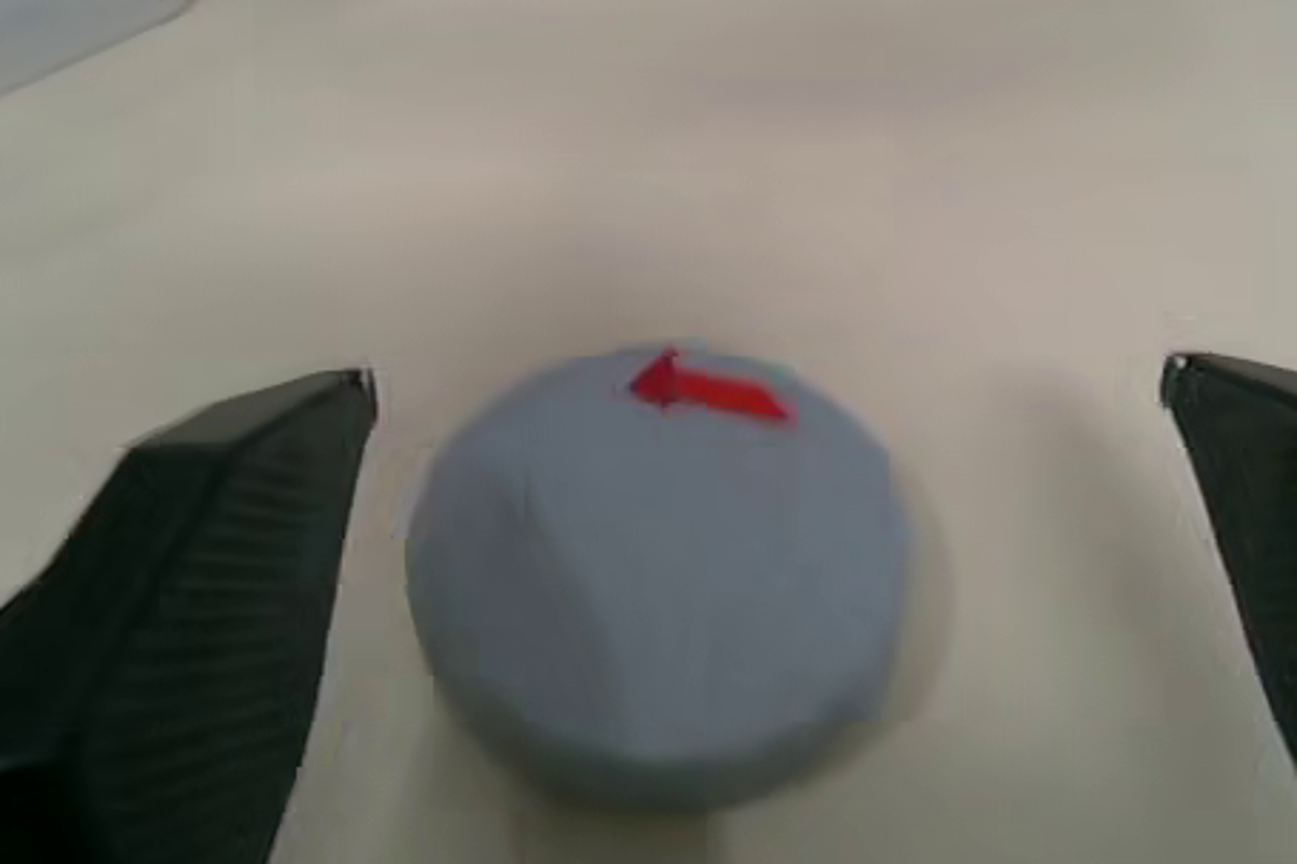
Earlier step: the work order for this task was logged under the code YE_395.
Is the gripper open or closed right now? It's open.
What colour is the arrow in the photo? The arrow is red.
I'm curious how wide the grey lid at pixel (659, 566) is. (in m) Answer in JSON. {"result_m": 0.046}
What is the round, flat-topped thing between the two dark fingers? It looks like a plain grey-blue disc, perhaps a lid or a knob.
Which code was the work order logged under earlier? The work order was logged under YE_395.
